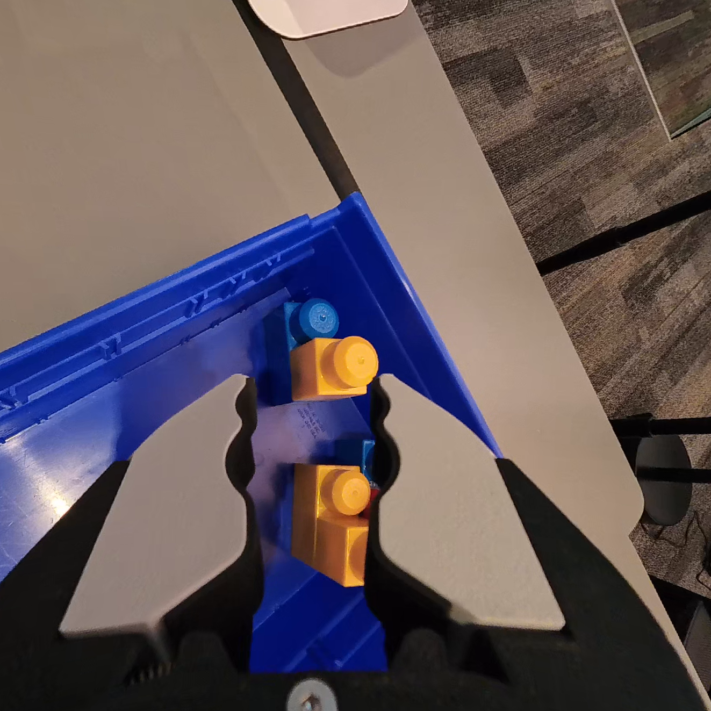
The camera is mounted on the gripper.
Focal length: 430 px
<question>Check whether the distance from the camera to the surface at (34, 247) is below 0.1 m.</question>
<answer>nope</answer>
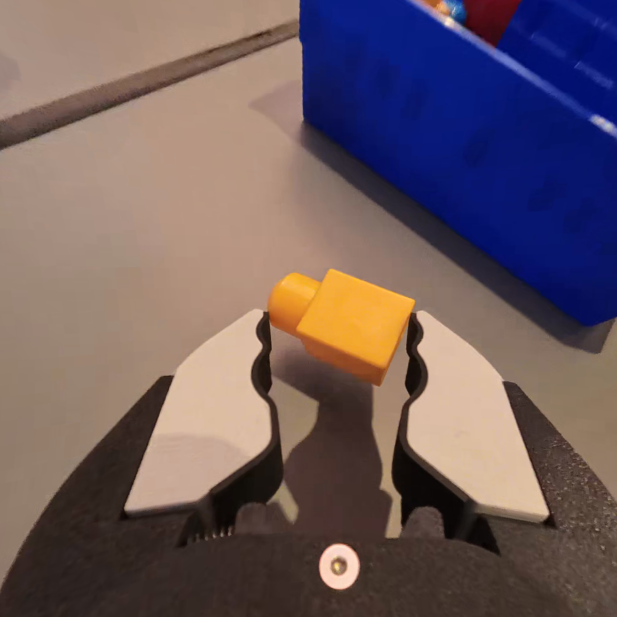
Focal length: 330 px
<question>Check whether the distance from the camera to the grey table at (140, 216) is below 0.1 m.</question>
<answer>nope</answer>
